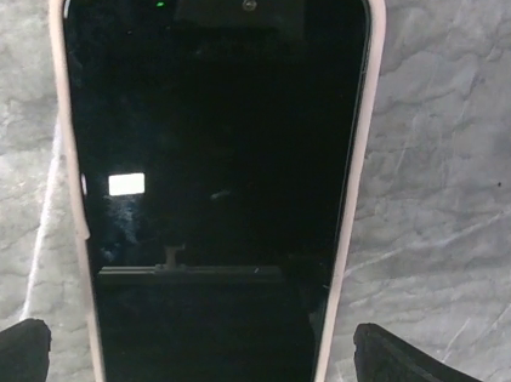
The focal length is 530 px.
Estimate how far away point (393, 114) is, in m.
0.138
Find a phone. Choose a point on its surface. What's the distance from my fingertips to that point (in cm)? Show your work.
Where the fingertips would meet: pixel (197, 331), depth ≈ 14.9 cm
Phone: pixel (215, 158), depth ≈ 13.4 cm
Ahead = object depth - fingertip depth = 13.4 - 14.9 = -1.5 cm
Right of the fingertips ≈ 0.5 cm
Down from the fingertips ≈ -4.6 cm
Total distance = √(ahead² + right² + down²) = √((-1.5)² + 0.5² + (-4.6)²) = 4.9 cm
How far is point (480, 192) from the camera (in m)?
0.150
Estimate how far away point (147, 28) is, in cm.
11.7
